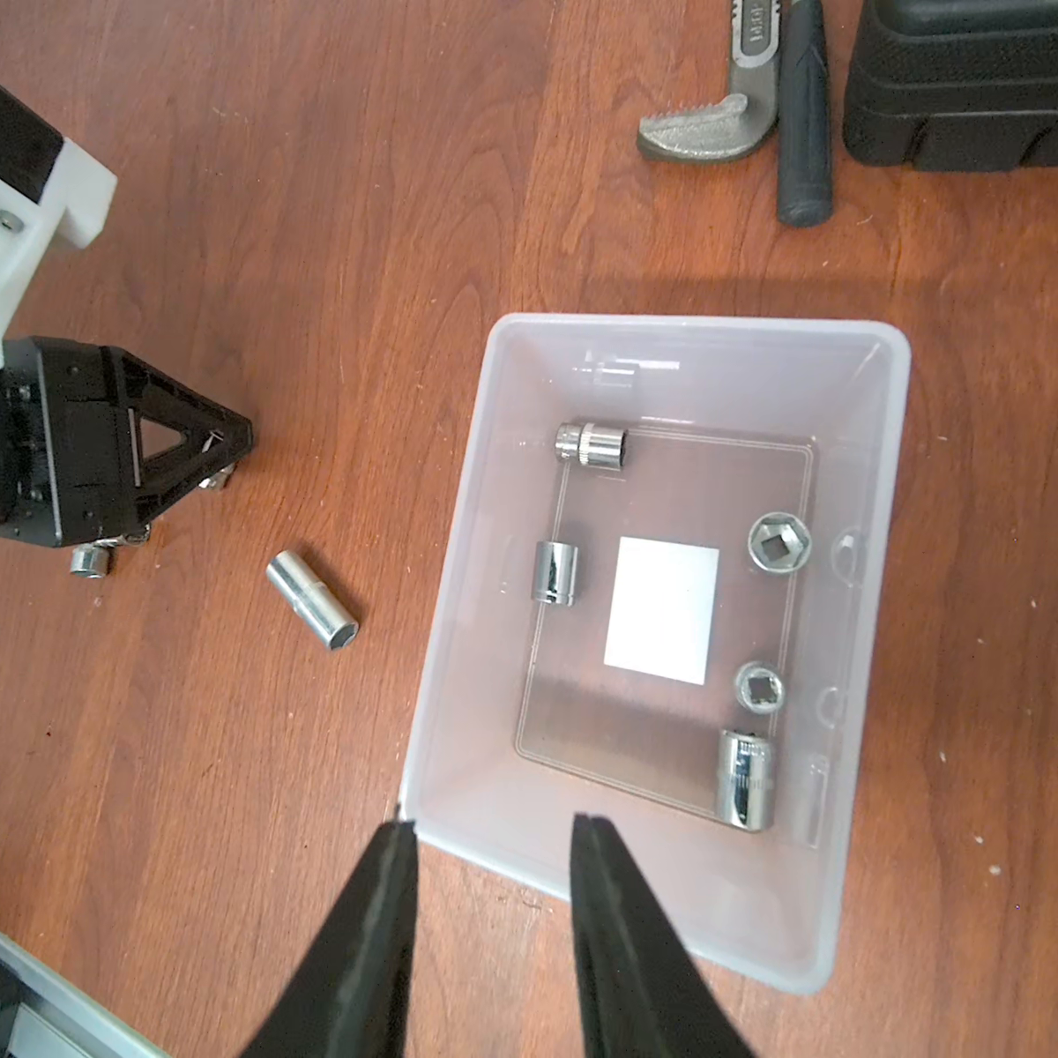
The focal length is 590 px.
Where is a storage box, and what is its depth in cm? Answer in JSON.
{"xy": [758, 409], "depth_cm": 19.5}
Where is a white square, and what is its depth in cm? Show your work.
Location: (664, 575)
Edge pixels: (612, 604), (712, 617)
Span in the image = √((712 − 612)² + (617 − 604)²) = 101 px
Actual span ≈ 3.5 cm
Depth = focal length × actual span ÷ span in the image = 590 × 3.5 ÷ 101 = 20.4 cm
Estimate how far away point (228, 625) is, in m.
0.295
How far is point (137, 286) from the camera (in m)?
0.369
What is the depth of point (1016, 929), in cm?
17.2
